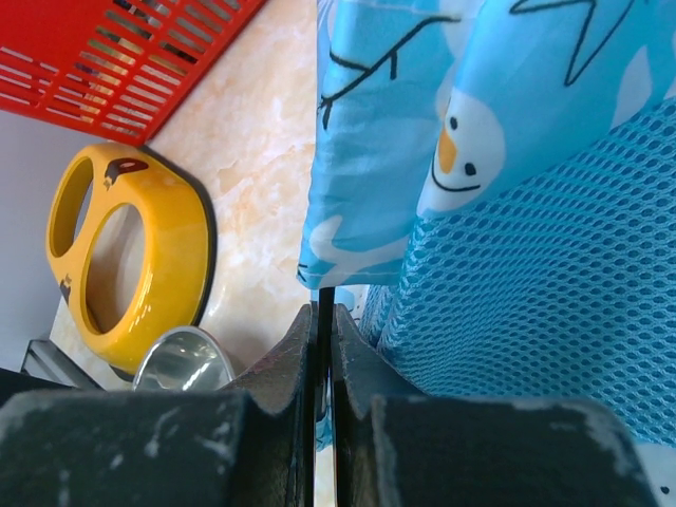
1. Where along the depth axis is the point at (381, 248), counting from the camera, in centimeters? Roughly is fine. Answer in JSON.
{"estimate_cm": 10}
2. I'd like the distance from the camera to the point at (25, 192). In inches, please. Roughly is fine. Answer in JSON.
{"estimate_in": 22}
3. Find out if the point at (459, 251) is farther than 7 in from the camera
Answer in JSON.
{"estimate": false}
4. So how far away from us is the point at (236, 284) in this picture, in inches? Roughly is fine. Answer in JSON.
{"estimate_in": 13}
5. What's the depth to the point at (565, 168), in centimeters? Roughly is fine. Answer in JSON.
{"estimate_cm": 10}
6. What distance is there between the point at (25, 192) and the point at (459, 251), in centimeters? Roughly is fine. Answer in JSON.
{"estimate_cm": 66}
